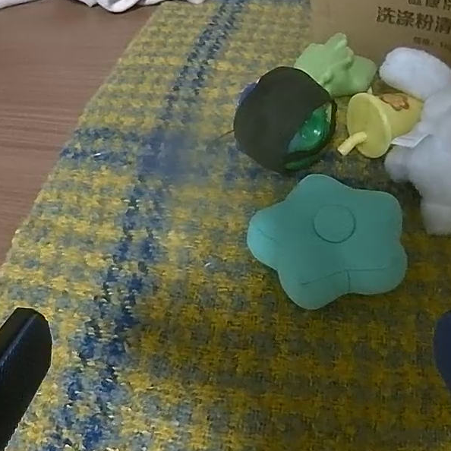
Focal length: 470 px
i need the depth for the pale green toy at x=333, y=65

I'd estimate 31.8 centimetres.

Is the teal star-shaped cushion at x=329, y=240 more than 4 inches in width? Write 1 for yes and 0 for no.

0

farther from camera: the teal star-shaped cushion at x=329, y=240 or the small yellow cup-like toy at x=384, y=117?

The small yellow cup-like toy sits farther back.

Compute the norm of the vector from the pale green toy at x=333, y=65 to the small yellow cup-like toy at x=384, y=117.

Looks like 6.6 centimetres.

